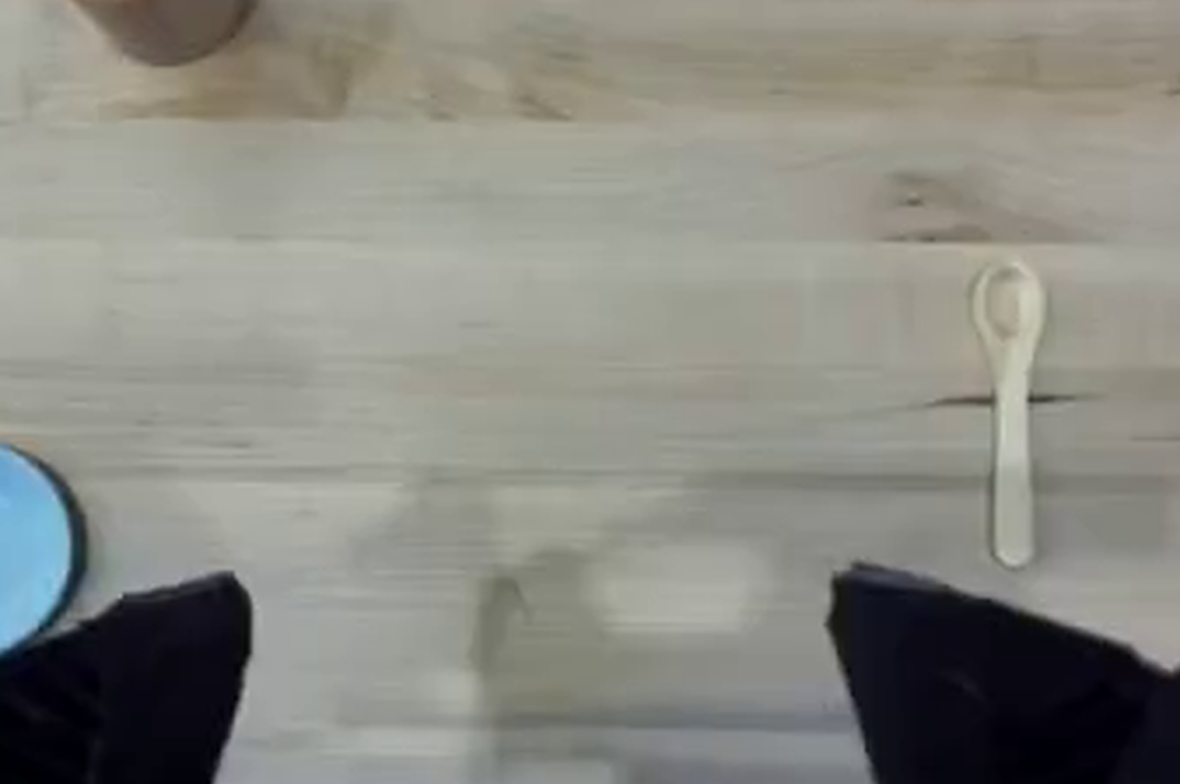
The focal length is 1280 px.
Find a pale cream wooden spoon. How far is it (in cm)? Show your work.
Position in the image: (1010, 288)
Edge pixels: (1008, 264), (1008, 565)
Apparent size = 565 - 264 = 301 px
Real size ≈ 11.0 cm
Distance = focal length × real size / apparent size = 1280 × 11.0 / 301 = 46.8 cm
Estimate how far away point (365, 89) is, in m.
0.480
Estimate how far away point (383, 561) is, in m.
0.473
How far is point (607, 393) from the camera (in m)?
0.472
